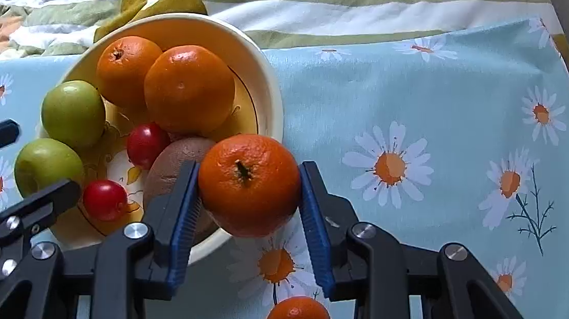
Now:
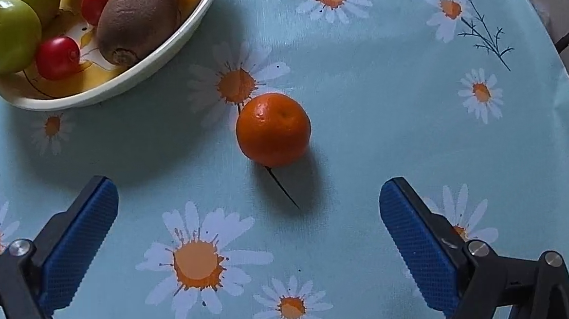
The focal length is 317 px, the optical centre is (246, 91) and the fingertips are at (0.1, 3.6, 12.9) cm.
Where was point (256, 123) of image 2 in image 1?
out of view
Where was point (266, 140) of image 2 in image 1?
out of view
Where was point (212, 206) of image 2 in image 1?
out of view
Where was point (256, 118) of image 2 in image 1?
[287, 317]
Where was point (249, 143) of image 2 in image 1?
out of view
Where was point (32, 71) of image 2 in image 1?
[79, 205]
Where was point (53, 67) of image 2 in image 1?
[101, 215]
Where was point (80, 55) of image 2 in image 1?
[127, 197]
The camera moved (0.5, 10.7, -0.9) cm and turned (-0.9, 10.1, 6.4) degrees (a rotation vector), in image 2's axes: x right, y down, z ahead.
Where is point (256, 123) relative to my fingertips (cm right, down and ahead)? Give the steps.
Match in image 1: out of view, so can't triangulate
Depth by eye: about 14.4 cm
Right of the camera = (x - centre x) * depth / focal length = (256 - 246) * 14.4 / 317 = 0.5 cm
Down from the camera = (y - centre y) * depth / focal length = (123 - 91) * 14.4 / 317 = 1.5 cm
From the fingertips = (right, down, depth) - fingertips = (0.5, 1.5, 14.4) - (0.1, 3.6, 12.9) = (0.4, -2.1, 1.5) cm
Between the fingers? no
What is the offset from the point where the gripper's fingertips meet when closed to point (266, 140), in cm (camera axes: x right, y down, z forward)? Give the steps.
Match in image 1: out of view, so can't triangulate
Depth by eye: about 14.2 cm
Right of the camera = (x - centre x) * depth / focal length = (266 - 246) * 14.2 / 317 = 0.9 cm
Down from the camera = (y - centre y) * depth / focal length = (140 - 91) * 14.2 / 317 = 2.2 cm
From the fingertips = (right, down, depth) - fingertips = (0.9, 2.2, 14.2) - (0.1, 3.6, 12.9) = (0.8, -1.4, 1.3) cm
Between the fingers? no
